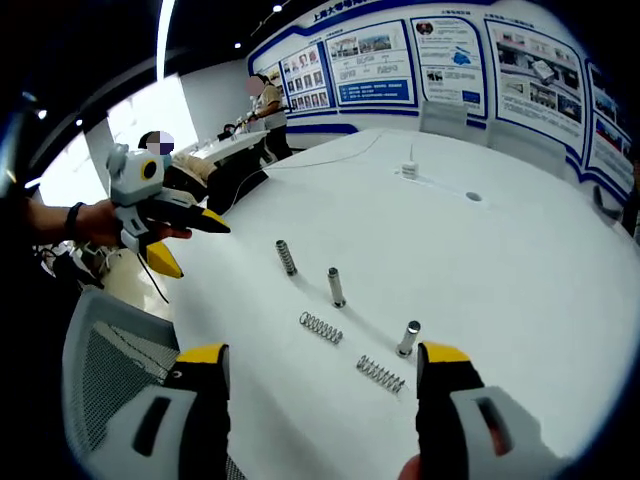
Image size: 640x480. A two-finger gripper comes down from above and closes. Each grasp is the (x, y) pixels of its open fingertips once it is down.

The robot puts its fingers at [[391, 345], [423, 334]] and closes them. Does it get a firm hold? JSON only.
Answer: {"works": true}

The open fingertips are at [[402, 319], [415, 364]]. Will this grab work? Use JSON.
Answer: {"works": true}

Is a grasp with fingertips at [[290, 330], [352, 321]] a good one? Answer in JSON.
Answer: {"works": false, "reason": "slips"}

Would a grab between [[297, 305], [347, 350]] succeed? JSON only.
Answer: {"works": true}

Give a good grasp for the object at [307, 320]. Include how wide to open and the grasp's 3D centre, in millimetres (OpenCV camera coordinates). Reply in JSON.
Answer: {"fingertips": [[301, 308], [343, 346]], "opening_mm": 72, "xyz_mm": [-4, 90, 228]}

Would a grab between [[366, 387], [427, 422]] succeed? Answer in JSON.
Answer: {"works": false, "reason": "misses"}

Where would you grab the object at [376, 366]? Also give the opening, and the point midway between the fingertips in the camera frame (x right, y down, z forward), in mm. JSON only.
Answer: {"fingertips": [[348, 351], [418, 390]], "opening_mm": 84, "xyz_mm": [57, 120, 174]}

